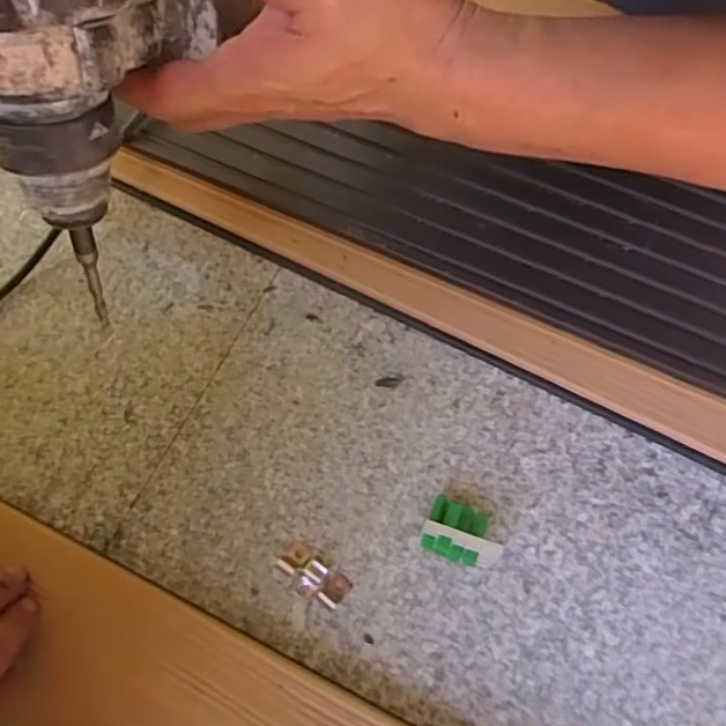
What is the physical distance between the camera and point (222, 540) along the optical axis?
1.215 feet

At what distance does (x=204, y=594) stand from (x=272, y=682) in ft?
0.200

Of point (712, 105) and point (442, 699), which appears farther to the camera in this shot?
point (442, 699)

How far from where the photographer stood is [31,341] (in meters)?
0.422

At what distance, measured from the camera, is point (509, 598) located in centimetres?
36.3

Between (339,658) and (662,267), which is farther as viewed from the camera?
(662,267)

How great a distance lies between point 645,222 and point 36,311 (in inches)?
15.19

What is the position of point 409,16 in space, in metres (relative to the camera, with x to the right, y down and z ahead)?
(0.017, -0.124, 0.239)

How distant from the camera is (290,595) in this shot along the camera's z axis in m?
0.361

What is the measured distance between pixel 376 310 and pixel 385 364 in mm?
38

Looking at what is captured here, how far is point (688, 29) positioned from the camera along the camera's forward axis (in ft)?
0.784

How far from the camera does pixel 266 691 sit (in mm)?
320

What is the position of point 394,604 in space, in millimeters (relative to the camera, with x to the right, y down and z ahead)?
(17, 131, 362)

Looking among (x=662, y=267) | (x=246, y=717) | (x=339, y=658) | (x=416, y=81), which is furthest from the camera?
(x=662, y=267)

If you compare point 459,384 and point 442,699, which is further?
point 459,384

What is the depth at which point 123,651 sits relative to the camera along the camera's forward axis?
32.2cm

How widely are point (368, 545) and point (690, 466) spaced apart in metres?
0.195

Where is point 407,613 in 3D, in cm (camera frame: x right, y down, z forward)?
(2.4, 13.6, 36.1)

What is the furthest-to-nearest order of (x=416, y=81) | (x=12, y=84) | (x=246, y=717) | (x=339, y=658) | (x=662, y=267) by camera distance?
(x=662, y=267)
(x=339, y=658)
(x=246, y=717)
(x=416, y=81)
(x=12, y=84)

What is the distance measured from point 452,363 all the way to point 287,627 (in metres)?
0.181

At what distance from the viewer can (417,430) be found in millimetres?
400

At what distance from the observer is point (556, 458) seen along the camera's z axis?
1.284ft

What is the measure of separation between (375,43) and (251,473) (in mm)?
243
